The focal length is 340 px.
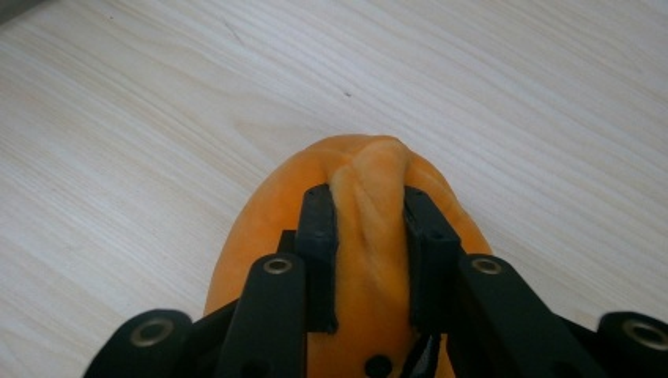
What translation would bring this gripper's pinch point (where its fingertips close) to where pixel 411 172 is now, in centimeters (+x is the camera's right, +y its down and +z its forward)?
(2.0, -1.2, 1.3)

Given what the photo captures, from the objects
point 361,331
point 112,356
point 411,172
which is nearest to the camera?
point 112,356

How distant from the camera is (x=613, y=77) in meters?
0.237

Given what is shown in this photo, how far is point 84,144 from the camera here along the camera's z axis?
0.710ft

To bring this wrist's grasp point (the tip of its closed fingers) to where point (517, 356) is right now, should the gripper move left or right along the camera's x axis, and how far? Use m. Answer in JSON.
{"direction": "right", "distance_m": 0.017}

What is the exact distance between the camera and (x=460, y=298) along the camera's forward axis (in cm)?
7.0

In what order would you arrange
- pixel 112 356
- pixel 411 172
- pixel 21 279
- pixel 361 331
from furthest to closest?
pixel 21 279
pixel 411 172
pixel 361 331
pixel 112 356

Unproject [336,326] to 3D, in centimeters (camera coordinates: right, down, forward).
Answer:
(0.1, 3.3, 8.1)

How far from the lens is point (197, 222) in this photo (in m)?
0.211

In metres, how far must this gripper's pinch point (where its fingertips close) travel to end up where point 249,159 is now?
0.125

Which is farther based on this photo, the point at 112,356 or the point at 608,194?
the point at 608,194

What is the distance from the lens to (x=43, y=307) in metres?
0.199

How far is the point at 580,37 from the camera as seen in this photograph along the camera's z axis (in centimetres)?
24.2

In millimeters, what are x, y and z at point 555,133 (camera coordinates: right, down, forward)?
(149, -37, 229)

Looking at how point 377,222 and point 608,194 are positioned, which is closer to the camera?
point 377,222

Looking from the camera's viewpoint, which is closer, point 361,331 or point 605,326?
point 605,326

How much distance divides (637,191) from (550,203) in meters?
0.060

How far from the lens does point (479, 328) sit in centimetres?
6.0

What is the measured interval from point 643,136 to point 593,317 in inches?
5.01

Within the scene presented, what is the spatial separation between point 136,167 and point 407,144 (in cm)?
17.4

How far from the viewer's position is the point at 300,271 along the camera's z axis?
0.069 meters

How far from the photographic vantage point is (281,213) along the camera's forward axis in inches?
4.70

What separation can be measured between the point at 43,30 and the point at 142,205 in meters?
0.140

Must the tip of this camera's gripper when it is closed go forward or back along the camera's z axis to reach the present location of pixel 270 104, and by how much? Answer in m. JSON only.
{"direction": "forward", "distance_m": 0.113}

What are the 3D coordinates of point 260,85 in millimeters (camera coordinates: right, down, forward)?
(-48, -68, 227)

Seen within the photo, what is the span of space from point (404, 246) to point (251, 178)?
0.149m

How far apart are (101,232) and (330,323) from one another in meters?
0.190
